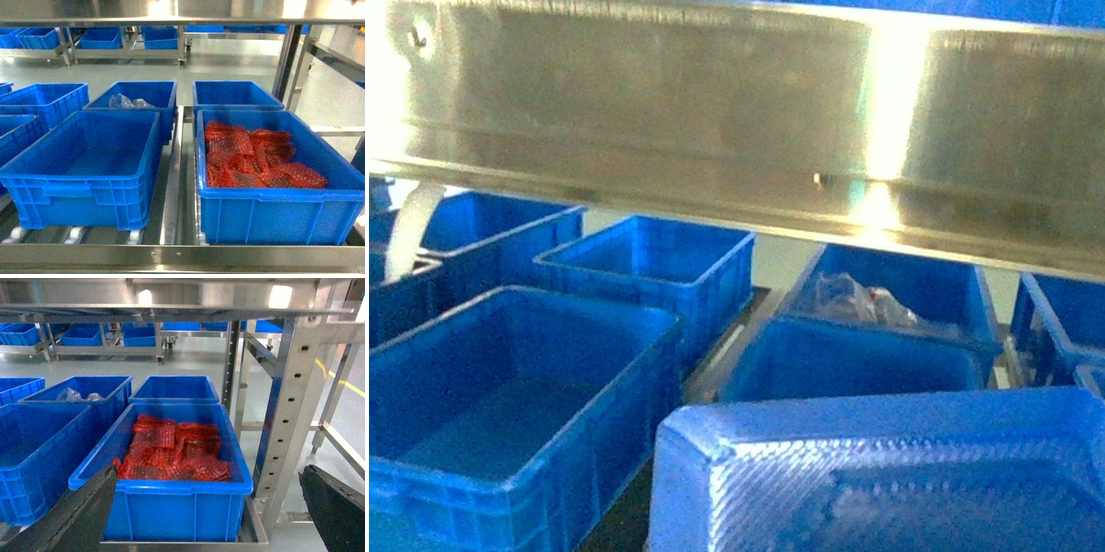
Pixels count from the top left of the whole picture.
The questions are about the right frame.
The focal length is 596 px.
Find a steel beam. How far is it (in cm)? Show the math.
Position in the image: (793, 123)
Edge pixels: (780, 234), (804, 7)
Size in the image = √((804 − 780)² + (234 − 7)²) = 228 px
Real size ≈ 9.9 cm
Distance = focal length × real size ÷ size in the image = 596 × 9.9 ÷ 228 = 25.9 cm
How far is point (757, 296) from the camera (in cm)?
144.6
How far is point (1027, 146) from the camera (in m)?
0.24
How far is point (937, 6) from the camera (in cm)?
28.6
